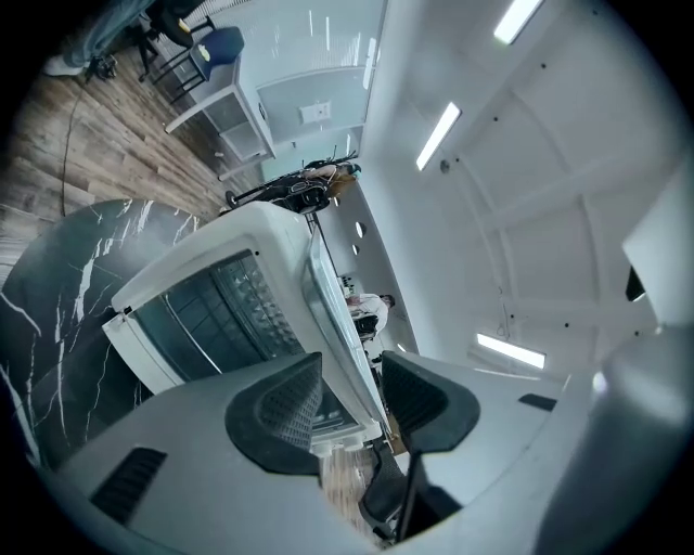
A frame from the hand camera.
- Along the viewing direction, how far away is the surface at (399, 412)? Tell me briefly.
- It's 7.3 centimetres away.
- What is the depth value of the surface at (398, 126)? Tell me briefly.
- The camera is 256.5 centimetres from the surface at (398, 126).
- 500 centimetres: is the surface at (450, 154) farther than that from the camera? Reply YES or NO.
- NO.
